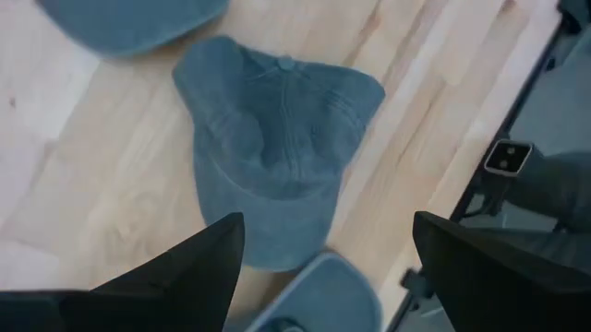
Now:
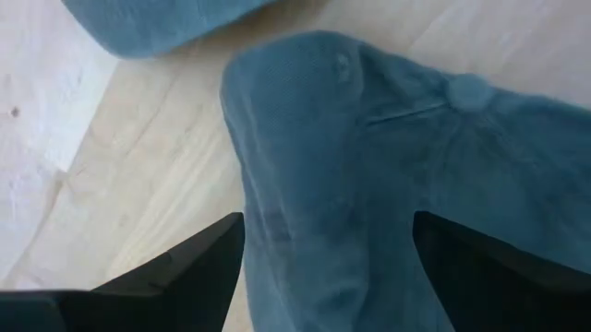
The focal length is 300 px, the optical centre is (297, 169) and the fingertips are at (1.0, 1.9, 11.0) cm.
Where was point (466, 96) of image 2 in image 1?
[286, 65]
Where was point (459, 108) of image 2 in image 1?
[284, 69]
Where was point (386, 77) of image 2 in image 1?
[251, 59]
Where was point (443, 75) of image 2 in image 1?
[275, 57]
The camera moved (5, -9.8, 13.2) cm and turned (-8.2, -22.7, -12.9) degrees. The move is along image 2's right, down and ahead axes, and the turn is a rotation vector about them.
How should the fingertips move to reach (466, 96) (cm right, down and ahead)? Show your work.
In image 1: (286, 65)
Lens distortion: small
Without the rotation = (286, 65) rotated by (8.2, 22.7, 12.9) degrees = (446, 17)
Disparity in y = 17 − 96 = -79 px
Pixels from centre = 17 − 169 = -152 px
Depth = (focal length × move down − pixels from centre × move ahead) ÷ disparity = (300 × (-9.8) − (-152) × 13.2) ÷ (-79) = (-2940 − (-2006.4)) ÷ (-79) = -933.6 ÷ (-79) = 11.8 cm
Right of the camera = (x − centre x) × depth ÷ focal length = (466 − 297) × 11.8 ÷ 300 = 6.6 cm
Down from the camera = (y − centre y) × depth ÷ focal length = (96 − 169) × 11.8 ÷ 300 = -2.9 cm
From the fingertips = (right, down, depth) − fingertips = (6.6, -2.9, 11.8) − (1.0, 1.9, 11.0) = (5.6, -4.8, 0.8) cm
Between the fingers? no
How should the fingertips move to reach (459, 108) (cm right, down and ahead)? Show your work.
In image 1: (284, 69)
Lens distortion: small
Without the rotation = (284, 69) rotated by (8.2, 22.7, 12.9) degrees = (443, 22)
Disparity in y = 22 − 108 = -86 px
Pixels from centre = 22 − 169 = -147 px
Depth = (focal length × move down − pixels from centre × move ahead) ÷ disparity = (300 × (-9.8) − (-147) × 13.2) ÷ (-86) = (-2940 − (-1940.4)) ÷ (-86) = -999.6 ÷ (-86) = 11.6 cm
Right of the camera = (x − centre x) × depth ÷ focal length = (459 − 297) × 11.6 ÷ 300 = 6.3 cm
Down from the camera = (y − centre y) × depth ÷ focal length = (108 − 169) × 11.6 ÷ 300 = -2.4 cm
From the fingertips = (right, down, depth) − fingertips = (6.3, -2.4, 11.6) − (1.0, 1.9, 11.0) = (5.3, -4.3, 0.6) cm
Between the fingers? no
